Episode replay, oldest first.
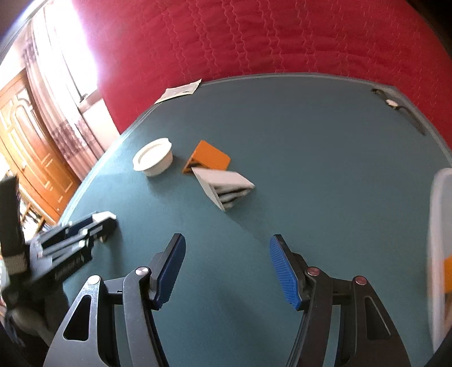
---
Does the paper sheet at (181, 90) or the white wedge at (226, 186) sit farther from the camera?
the paper sheet
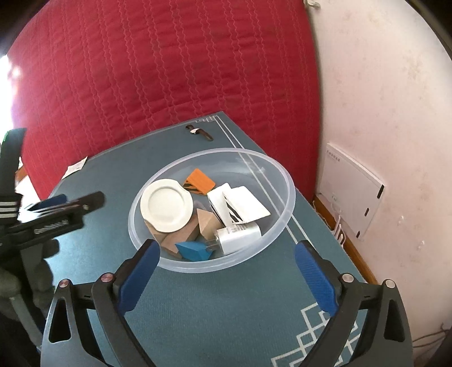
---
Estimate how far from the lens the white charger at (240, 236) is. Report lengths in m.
0.175 metres
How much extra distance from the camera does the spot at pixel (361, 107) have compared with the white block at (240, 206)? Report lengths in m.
0.289 metres
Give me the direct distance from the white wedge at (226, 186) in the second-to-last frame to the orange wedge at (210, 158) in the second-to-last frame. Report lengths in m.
0.060 metres
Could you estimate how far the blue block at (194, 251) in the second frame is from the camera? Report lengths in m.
0.172 metres
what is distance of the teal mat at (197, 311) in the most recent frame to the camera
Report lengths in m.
0.142 metres
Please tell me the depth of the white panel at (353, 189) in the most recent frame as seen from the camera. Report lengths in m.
0.663 metres
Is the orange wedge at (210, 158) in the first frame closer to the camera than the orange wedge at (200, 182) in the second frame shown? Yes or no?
yes
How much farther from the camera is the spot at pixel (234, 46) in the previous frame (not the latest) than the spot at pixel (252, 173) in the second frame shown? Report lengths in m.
0.086 metres
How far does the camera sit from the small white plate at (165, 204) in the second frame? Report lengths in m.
0.213 metres
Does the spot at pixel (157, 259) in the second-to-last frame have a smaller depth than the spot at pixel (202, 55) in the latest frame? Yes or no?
yes
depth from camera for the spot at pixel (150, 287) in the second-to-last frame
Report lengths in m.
0.065 metres
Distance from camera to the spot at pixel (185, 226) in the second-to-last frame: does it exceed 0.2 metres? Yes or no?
no
